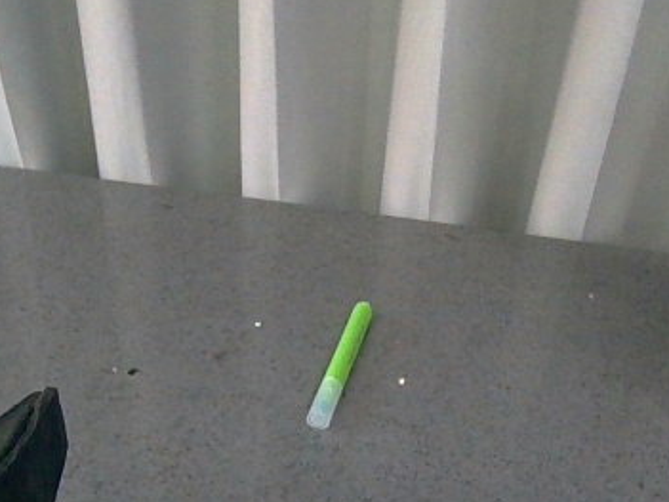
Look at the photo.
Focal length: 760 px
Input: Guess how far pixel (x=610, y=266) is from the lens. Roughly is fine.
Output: 69 centimeters
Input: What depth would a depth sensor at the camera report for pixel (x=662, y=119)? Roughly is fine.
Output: 68 centimeters
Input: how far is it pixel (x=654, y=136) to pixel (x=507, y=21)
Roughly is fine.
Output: 17 centimeters
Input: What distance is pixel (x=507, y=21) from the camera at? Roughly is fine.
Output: 66 centimeters
